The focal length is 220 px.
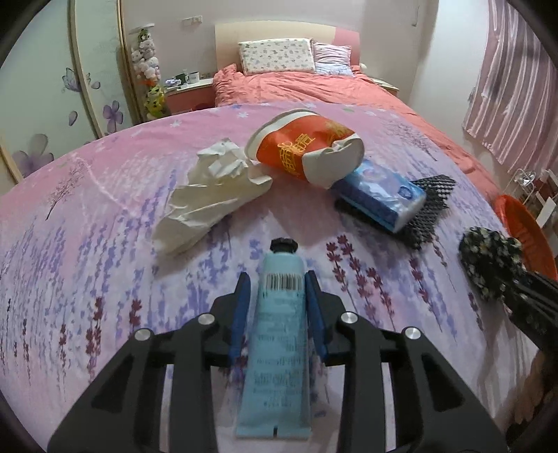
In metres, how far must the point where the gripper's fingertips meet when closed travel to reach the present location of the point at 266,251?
0.024

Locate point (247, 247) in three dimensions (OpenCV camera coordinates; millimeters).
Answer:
(-21, 14, 144)

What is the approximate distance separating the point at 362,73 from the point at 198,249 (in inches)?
93.41

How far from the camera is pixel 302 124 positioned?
0.567ft

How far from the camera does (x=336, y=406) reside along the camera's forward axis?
81mm

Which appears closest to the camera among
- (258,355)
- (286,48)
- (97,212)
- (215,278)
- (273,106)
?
(258,355)

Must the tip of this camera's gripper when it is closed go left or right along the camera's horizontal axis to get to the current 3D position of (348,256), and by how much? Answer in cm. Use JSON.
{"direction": "right", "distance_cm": 5.0}

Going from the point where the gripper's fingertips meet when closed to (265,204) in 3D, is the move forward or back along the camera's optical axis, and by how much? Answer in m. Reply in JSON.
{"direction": "forward", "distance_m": 0.040}

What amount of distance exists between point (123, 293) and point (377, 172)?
0.711ft

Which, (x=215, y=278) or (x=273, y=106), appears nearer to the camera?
(x=215, y=278)

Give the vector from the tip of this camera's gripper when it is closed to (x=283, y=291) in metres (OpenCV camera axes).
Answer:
(0.003, -0.002, -0.026)

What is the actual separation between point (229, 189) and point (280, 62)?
6.222 feet

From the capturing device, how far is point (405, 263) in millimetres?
138

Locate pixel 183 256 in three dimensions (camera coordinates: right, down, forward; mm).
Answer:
(-66, 20, 138)

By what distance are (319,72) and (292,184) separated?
6.436 ft

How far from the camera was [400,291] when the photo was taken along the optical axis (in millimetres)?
124

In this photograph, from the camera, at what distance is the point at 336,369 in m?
0.095

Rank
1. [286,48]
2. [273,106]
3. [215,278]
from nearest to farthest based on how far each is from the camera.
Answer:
[215,278] < [273,106] < [286,48]

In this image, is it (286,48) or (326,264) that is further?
(286,48)

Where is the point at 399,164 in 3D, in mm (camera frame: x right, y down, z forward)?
(148, -76, 222)

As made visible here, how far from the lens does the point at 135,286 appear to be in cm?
12.0

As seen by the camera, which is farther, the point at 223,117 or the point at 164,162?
the point at 223,117

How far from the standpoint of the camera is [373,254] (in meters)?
0.143

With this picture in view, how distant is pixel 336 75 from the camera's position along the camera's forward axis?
155.3 cm

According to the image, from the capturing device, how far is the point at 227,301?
8.8 cm

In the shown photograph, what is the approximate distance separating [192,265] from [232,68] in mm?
1900

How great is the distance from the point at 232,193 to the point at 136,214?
9.8cm
